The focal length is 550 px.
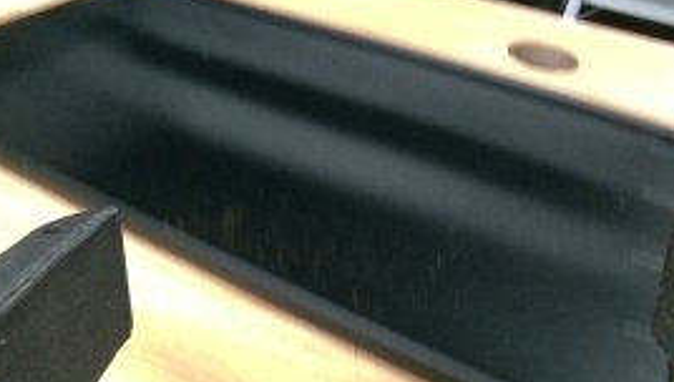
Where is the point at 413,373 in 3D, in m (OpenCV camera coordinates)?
(0.029, 0.070, 0.209)

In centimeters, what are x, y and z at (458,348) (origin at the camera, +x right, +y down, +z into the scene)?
(4.8, 6.2, 21.4)

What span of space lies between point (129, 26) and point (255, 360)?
30.8cm

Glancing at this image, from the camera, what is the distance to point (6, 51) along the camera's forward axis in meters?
0.370

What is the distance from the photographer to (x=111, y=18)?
1.388ft

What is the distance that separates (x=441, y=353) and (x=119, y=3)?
0.387 metres

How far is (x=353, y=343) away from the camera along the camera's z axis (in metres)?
0.217

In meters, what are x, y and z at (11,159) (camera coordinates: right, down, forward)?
(-0.169, -0.016, 0.283)

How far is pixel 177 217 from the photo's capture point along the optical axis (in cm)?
26.0

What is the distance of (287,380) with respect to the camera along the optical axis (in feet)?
0.668

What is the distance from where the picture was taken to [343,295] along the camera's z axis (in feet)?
0.757

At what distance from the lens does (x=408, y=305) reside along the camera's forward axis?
0.228 m

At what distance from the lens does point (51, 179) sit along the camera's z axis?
272mm

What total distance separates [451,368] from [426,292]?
0.037 m

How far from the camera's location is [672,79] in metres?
0.428
